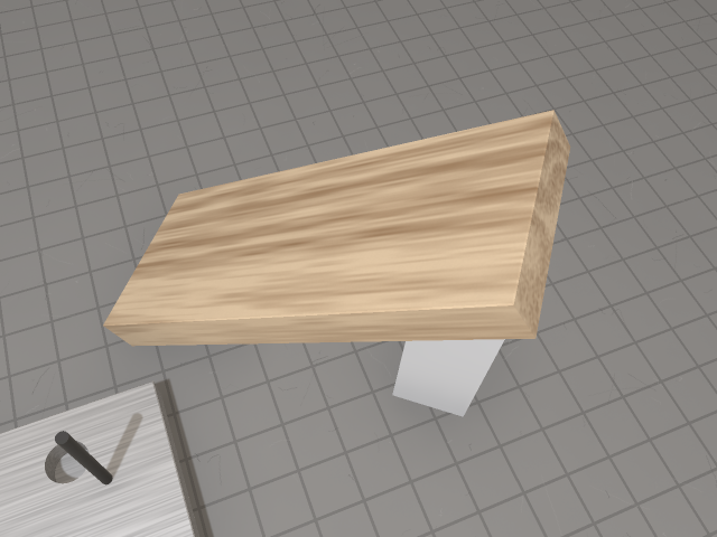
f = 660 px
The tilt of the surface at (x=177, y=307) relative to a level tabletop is 35°.
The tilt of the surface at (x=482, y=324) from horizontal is 90°.
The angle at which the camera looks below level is 58°.
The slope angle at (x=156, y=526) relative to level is 0°.
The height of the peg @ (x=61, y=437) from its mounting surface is 59mm.
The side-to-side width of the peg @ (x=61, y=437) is 5mm.
